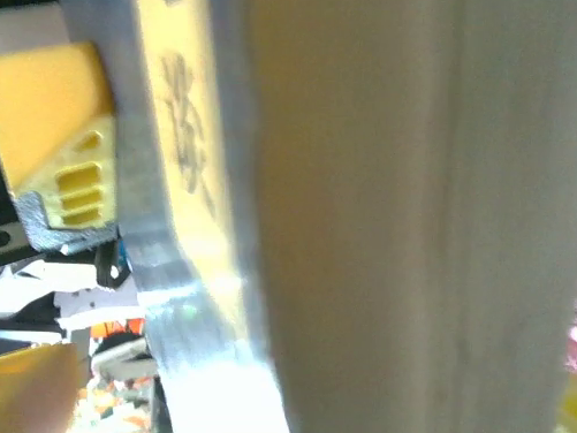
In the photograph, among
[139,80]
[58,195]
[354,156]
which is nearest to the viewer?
[354,156]

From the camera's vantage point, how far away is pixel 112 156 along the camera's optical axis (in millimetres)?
105

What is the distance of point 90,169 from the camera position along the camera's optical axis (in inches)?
4.29

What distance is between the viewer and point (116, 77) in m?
0.087

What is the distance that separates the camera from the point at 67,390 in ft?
0.291

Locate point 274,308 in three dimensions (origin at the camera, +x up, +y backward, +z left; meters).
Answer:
(-0.011, -0.053, 0.002)

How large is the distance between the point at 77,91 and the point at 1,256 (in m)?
0.094

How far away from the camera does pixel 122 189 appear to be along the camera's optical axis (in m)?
0.118

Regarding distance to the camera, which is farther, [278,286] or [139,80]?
[139,80]

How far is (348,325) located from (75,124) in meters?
0.073

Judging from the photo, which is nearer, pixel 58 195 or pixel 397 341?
pixel 397 341

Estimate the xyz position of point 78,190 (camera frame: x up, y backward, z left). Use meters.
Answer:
(0.006, -0.109, 0.052)

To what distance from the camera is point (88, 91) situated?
9.0cm

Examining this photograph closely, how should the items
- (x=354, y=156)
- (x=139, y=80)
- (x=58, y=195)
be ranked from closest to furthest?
1. (x=354, y=156)
2. (x=139, y=80)
3. (x=58, y=195)

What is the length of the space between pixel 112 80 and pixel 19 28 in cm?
9.3

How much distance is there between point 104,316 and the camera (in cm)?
48.3

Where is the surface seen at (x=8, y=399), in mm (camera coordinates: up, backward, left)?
(-29, -68, 44)

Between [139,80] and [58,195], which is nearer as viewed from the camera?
[139,80]

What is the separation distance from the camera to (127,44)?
0.076 meters

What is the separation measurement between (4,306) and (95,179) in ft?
1.222

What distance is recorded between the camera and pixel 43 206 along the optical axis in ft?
0.359
